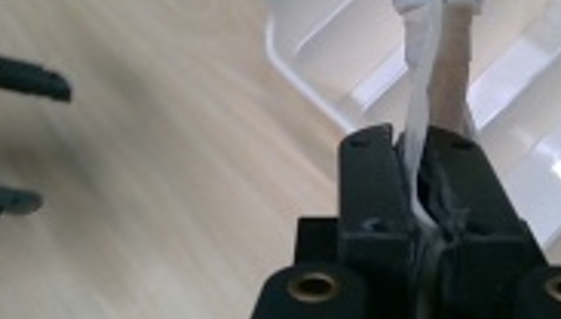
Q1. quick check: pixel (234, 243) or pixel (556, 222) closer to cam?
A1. pixel (556, 222)

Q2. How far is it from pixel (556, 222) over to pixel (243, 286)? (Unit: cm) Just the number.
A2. 16.6

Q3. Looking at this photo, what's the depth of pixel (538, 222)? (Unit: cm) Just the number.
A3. 32.1

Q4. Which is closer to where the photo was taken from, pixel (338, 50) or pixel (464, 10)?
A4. pixel (464, 10)

